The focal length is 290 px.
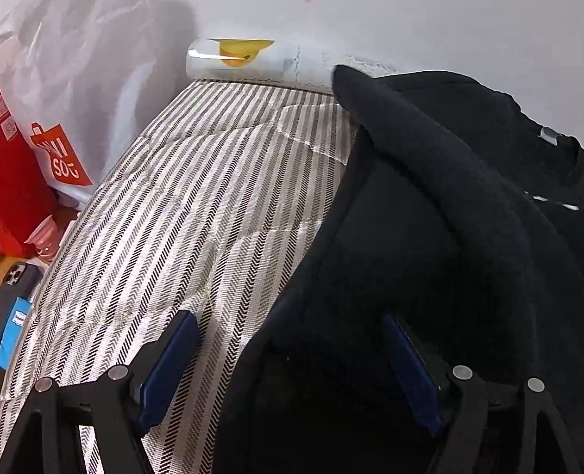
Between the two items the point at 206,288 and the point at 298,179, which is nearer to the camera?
the point at 206,288

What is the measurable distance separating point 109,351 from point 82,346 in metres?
0.02

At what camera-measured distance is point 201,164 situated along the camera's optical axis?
0.579 feet

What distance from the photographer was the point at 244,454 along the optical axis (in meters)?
0.08

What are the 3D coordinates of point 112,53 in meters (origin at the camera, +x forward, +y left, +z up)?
(0.199, 0.181, 0.187)

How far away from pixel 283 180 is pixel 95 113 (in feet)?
0.75

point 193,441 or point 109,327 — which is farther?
point 109,327

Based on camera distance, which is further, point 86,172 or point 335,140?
point 86,172

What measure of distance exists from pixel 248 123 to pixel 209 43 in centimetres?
12.7

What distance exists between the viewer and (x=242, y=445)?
7.9 cm

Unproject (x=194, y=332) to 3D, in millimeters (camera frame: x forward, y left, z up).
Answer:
(106, 39, -39)

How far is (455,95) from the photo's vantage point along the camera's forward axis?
21.8cm

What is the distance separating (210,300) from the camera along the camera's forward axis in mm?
122

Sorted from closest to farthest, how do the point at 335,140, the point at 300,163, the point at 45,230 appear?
1. the point at 300,163
2. the point at 335,140
3. the point at 45,230

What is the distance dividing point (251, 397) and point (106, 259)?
0.10 meters

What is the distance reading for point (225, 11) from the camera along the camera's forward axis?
0.788 feet

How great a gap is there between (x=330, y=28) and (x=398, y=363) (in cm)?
31.8

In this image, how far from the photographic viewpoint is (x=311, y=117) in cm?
22.7

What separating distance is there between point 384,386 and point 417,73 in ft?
0.90

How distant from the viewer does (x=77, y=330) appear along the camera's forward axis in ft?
0.33

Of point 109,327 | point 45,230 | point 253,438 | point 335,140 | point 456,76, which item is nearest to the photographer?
point 253,438

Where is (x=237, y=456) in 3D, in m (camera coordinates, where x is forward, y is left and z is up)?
(0.076, 0.019, -0.076)

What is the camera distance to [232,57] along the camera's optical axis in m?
0.23
